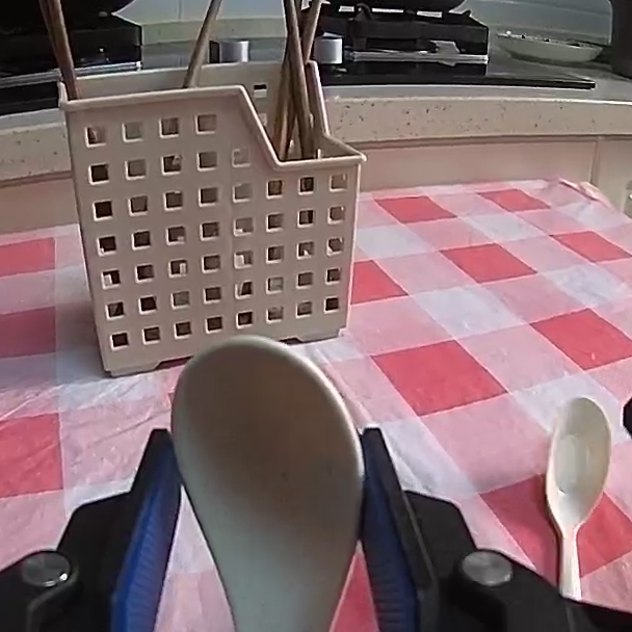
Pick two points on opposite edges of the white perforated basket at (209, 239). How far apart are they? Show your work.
Real size ~ 14.0 cm
Opposite edges: (81, 228), (358, 186)
Size in the image = sqrt((358 - 81)**2 + (228 - 186)**2) = 280 px
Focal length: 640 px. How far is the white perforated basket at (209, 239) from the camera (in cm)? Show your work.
Depth = focal length * real size / size in the image = 640 * 14.0 / 280 = 32.0 cm
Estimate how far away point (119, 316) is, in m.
0.320
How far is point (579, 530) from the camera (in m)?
0.232
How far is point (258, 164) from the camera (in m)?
0.304
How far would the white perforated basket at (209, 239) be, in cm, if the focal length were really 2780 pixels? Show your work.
Depth = focal length * real size / size in the image = 2780 * 14.0 / 280 = 139.0 cm
